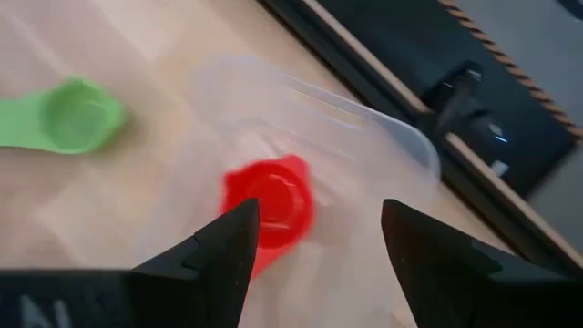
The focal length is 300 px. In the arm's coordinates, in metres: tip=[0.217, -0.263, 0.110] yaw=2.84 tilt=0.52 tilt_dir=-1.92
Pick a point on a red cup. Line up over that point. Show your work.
Red cup: pixel (284, 202)
Going straight down, the gripper lands at: (305, 214)
Offset right in the image ≈ -0.013 m
Offset up in the image ≈ 0.008 m
Image right, in the arm's axes = (cos(yaw), sin(yaw)) = (cos(2.84), sin(2.84)) = (-0.955, 0.297)
Image up, in the arm's axes = (-sin(yaw), cos(yaw)) = (-0.297, -0.955)
Move = offset right × image right + offset up × image up = -0.013 × (-0.955, 0.297) + 0.008 × (-0.297, -0.955) = (0.010, -0.012) m
Goal = tip + move = (0.217, -0.263) + (0.010, -0.012) = (0.227, -0.275) m
Distance to move = √(0.010² + (-0.012)²) = 0.016 m
Already lined up (within 0.02 m)? 0.016 < 0.02, so yes
